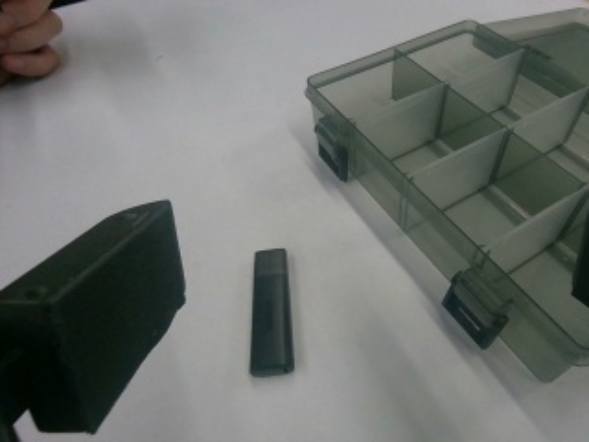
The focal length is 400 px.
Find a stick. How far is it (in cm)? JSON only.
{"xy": [271, 310], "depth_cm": 17.9}
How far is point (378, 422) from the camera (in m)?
0.157
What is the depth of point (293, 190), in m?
0.236
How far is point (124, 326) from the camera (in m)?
0.069
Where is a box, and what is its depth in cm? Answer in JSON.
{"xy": [492, 174], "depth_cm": 22.2}
